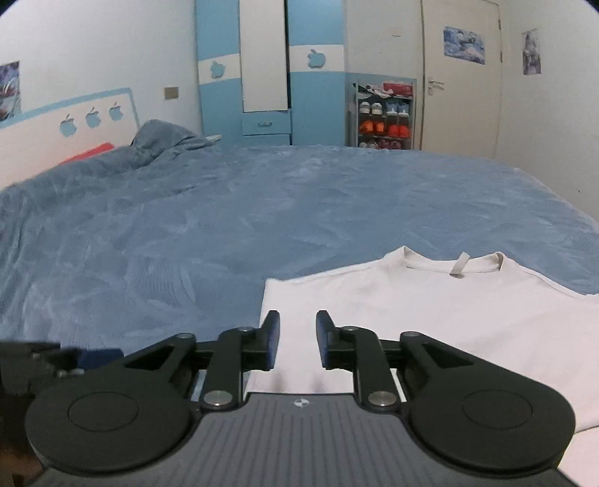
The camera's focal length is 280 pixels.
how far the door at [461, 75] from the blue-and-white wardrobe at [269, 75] Estimated: 5.1 ft.
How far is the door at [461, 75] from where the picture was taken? Depth: 5.7 ft.
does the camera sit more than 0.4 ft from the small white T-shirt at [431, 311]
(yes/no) yes
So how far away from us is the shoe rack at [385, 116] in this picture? 6.4 ft, roughly.
